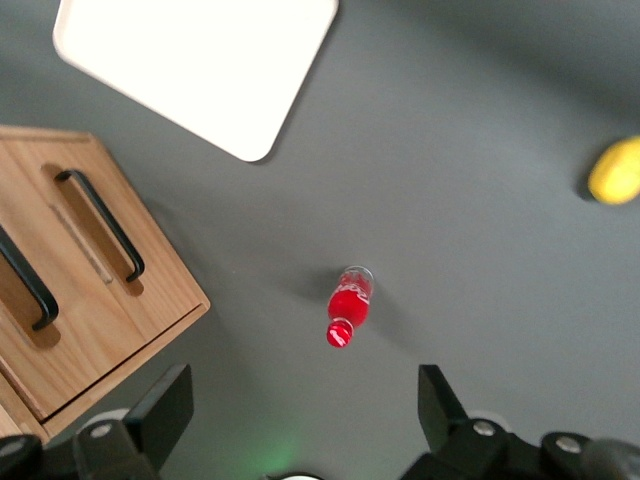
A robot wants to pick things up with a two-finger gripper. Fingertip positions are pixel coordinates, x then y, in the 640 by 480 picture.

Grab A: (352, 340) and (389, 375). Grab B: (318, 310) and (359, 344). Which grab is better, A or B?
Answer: B

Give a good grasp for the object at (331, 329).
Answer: [[321, 319], [362, 331]]

